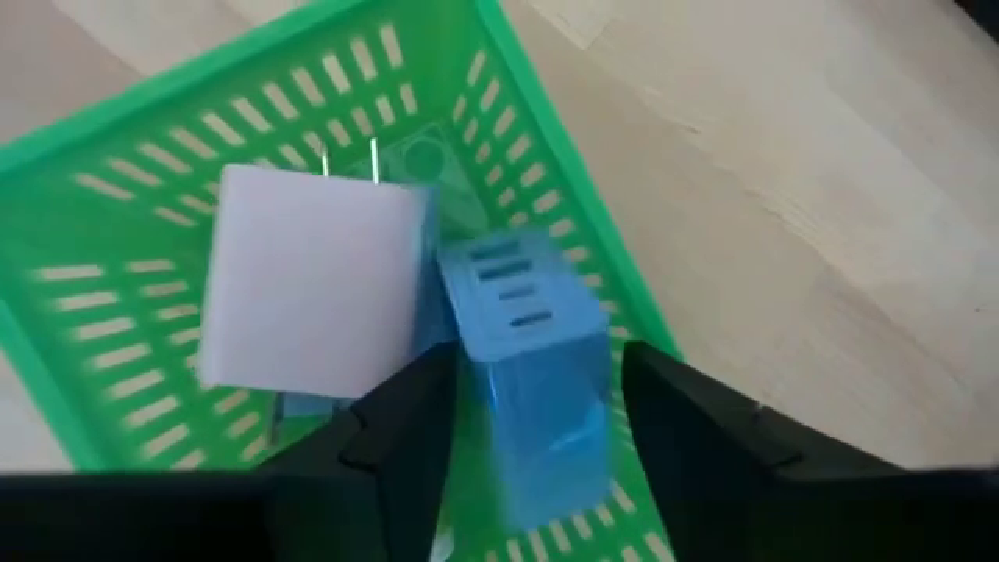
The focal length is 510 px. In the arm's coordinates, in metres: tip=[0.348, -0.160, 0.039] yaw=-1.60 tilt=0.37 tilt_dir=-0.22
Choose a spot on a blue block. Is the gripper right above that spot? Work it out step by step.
Blue block: at (528, 375)
Going straight down, the gripper lands at: (546, 363)
Offset right in the picture ≈ -0.006 m
Offset up in the picture ≈ 0.001 m
Picture right, in the arm's axes = (cos(yaw), sin(yaw)) = (cos(-1.60), sin(-1.60)) = (-0.029, -1.000)
Picture up, in the arm's axes = (-sin(yaw), cos(yaw)) = (1.000, -0.029)
Move = offset right · picture right + offset up · picture up = -0.006 · (-0.029, -1.000) + 0.001 · (1.000, -0.029) = (0.001, 0.006) m
Goal = tip + move = (0.348, -0.160) + (0.001, 0.006) = (0.349, -0.154) m
Distance to move = √(0.001² + 0.006²) = 0.006 m
Lined up (within 0.02 m)? 0.006 < 0.02, so yes
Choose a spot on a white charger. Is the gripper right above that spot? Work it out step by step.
White charger: at (312, 297)
Going straight down, the gripper lands at: (546, 363)
Offset right in the picture ≈ -0.047 m
Offset up in the picture ≈ 0.015 m
Picture right, in the arm's axes = (cos(yaw), sin(yaw)) = (cos(-1.60), sin(-1.60)) = (-0.029, -1.000)
Picture up, in the arm's axes = (-sin(yaw), cos(yaw)) = (1.000, -0.029)
Move = offset right · picture right + offset up · picture up = -0.047 · (-0.029, -1.000) + 0.015 · (1.000, -0.029) = (0.016, 0.047) m
Goal = tip + move = (0.348, -0.160) + (0.016, 0.047) = (0.364, -0.113) m
Distance to move = √(0.016² + 0.047²) = 0.050 m
Lined up (within 0.02 m)? 0.050 ≥ 0.02, so no
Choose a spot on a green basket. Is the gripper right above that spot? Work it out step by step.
Green basket: at (531, 127)
Going straight down, the gripper lands at: (546, 363)
Offset right in the picture ≈ -0.003 m
Offset up in the picture ≈ 0.051 m
Picture right, in the arm's axes = (cos(yaw), sin(yaw)) = (cos(-1.60), sin(-1.60)) = (-0.029, -1.000)
Picture up, in the arm's axes = (-sin(yaw), cos(yaw)) = (1.000, -0.029)
Move = offset right · picture right + offset up · picture up = -0.003 · (-0.029, -1.000) + 0.051 · (1.000, -0.029) = (0.051, 0.002) m
Goal = tip + move = (0.348, -0.160) + (0.051, 0.002) = (0.399, -0.158) m
Distance to move = √(0.051² + 0.002²) = 0.051 m
Lined up (within 0.02 m)? 0.051 ≥ 0.02, so no
